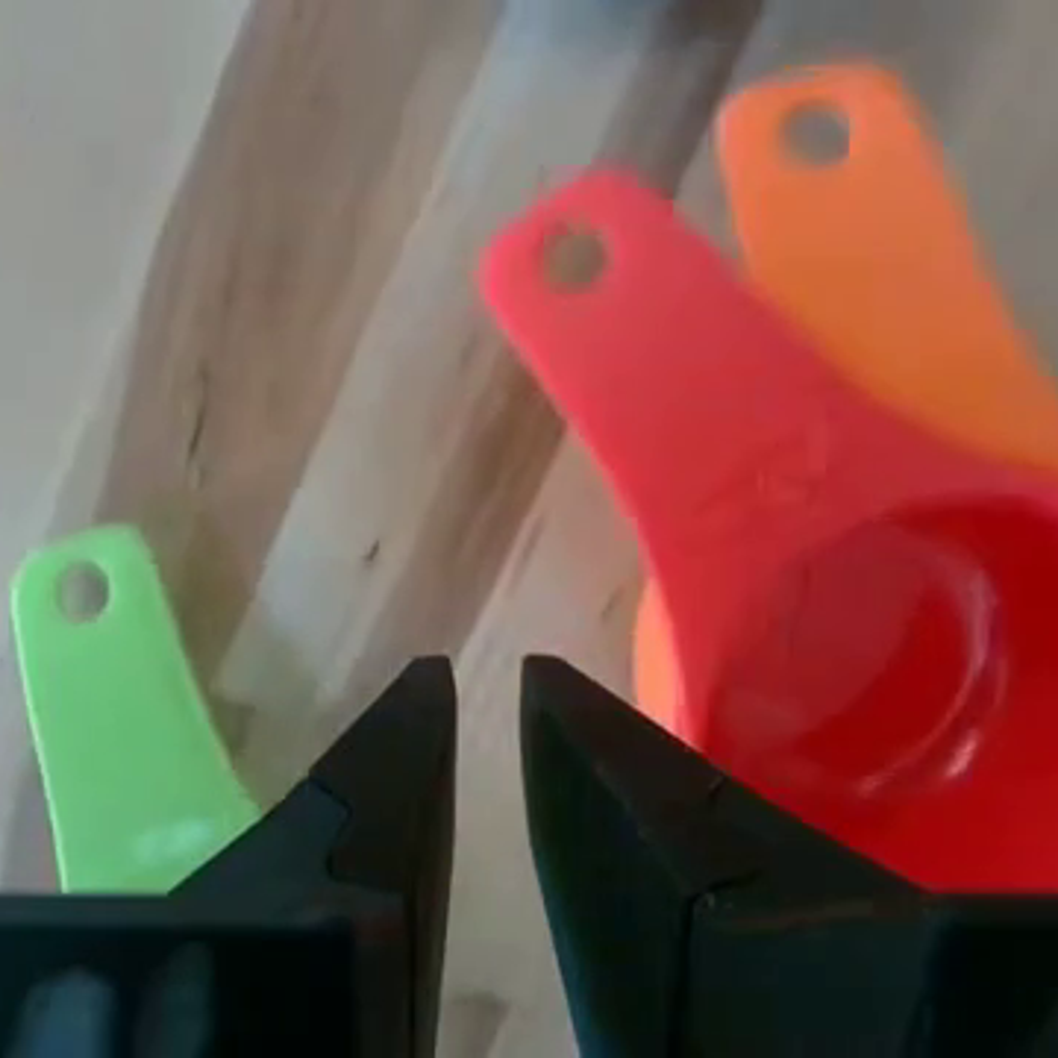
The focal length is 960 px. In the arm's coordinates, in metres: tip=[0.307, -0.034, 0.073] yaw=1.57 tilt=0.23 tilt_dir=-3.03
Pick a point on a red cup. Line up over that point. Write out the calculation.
Red cup: at (953, 636)
Going straight down, the gripper lands at: (472, 580)
Gap right in the picture ≈ 0.089 m
Gap up in the picture ≈ -0.008 m
Picture right, in the arm's axes = (cos(yaw), sin(yaw)) = (cos(1.57), sin(1.57)) = (0.001, 1.000)
Picture up, in the arm's axes = (-sin(yaw), cos(yaw)) = (-1.000, 0.001)
Move = gap right * picture right + gap up * picture up = 0.089 * (0.001, 1.000) + (-0.008) * (-1.000, 0.001) = (0.008, 0.089) m
New position = tip + move = (0.307, -0.034) + (0.008, 0.089) = (0.315, 0.055) m
Distance to move = sqrt(0.008^2 + 0.089^2) = 0.089 m
Lined up before moving (within 0.02 m)? 0.089 >= 0.02, so no
